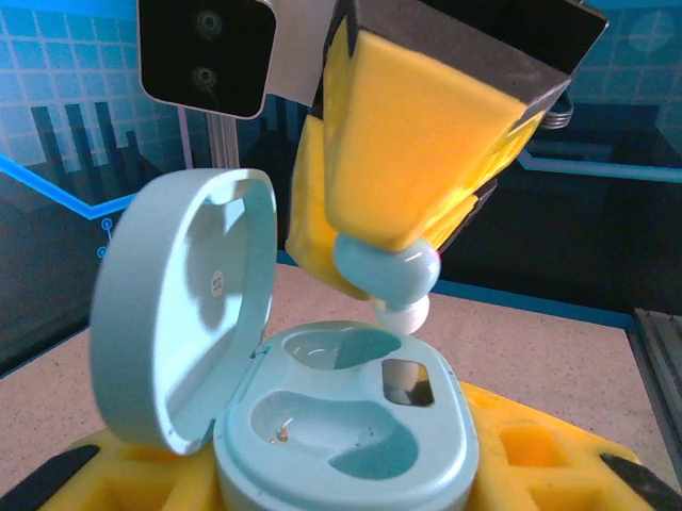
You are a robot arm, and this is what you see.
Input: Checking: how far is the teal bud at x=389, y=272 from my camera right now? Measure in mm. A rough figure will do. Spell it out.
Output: Seventy-six millimetres.
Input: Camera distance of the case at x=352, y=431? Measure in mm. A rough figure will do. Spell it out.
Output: Sixty-two millimetres.
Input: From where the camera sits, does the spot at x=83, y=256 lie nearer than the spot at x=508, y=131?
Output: Nope.
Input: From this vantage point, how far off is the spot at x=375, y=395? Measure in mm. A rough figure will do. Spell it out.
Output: Sixty-five millimetres.
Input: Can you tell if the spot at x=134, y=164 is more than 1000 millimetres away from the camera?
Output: Nope.
